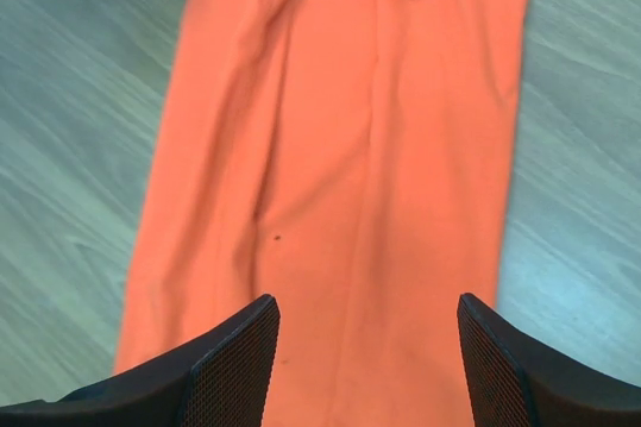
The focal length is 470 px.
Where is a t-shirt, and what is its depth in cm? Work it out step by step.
Location: (357, 193)
Endpoints: (145, 206), (500, 250)
Span in pixels = √((500 − 145)² + (250 − 206)²) = 358 px
Actual span ≈ 24.2 cm
Depth = focal length × actual span ÷ span in pixels = 470 × 24.2 ÷ 358 = 31.8 cm
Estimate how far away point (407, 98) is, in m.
0.30
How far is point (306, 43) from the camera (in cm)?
31.3
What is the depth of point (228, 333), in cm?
11.1
